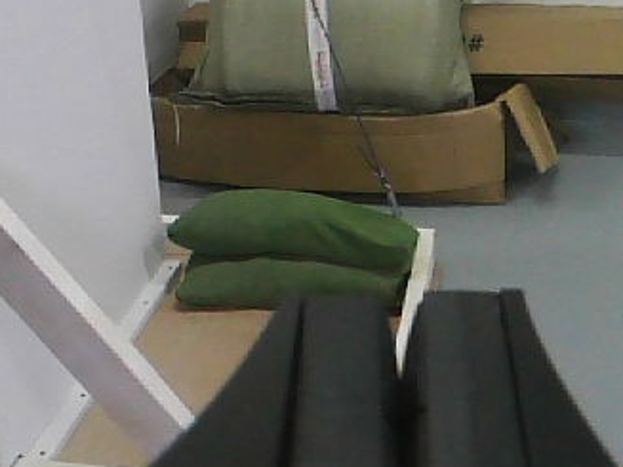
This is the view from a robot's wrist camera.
Which object has the greater depth, the spot at (x=519, y=117) or the spot at (x=71, y=382)?
[A] the spot at (x=519, y=117) [B] the spot at (x=71, y=382)
A
Which object has the greater depth, the spot at (x=380, y=0) or the spot at (x=180, y=37)?
[A] the spot at (x=180, y=37) [B] the spot at (x=380, y=0)
A
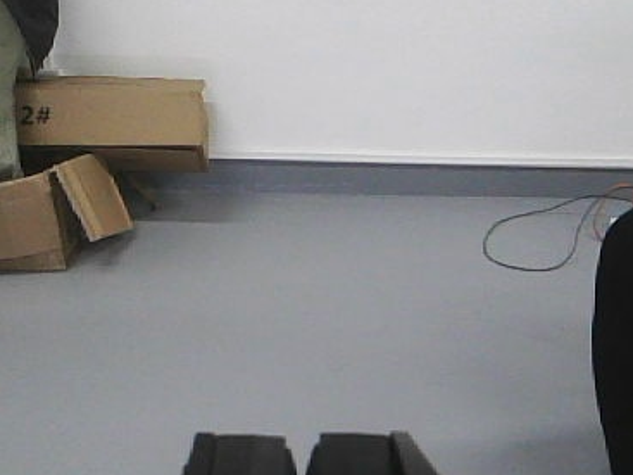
Which object has the greater depth, the spot at (x=218, y=301) or the spot at (x=578, y=202)?
[A] the spot at (x=578, y=202) [B] the spot at (x=218, y=301)
A
Which object has the greater depth, the spot at (x=347, y=68) or the spot at (x=131, y=322)?
[A] the spot at (x=347, y=68) [B] the spot at (x=131, y=322)
A
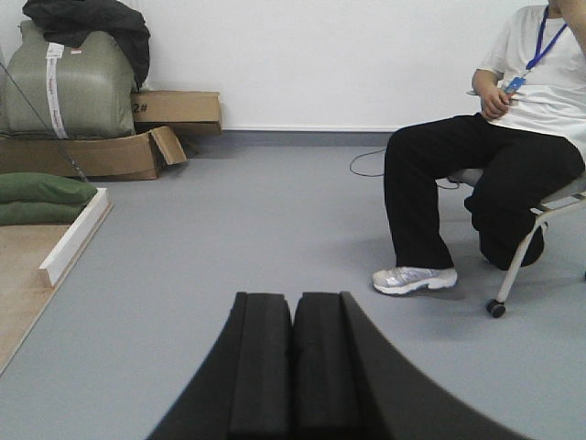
Which object has the greater depth, the spot at (x=42, y=24) or the spot at (x=322, y=290)?
[A] the spot at (x=42, y=24) [B] the spot at (x=322, y=290)
A
Which object has the greater depth, the spot at (x=139, y=167) or the spot at (x=17, y=311)?
[A] the spot at (x=139, y=167) [B] the spot at (x=17, y=311)
A
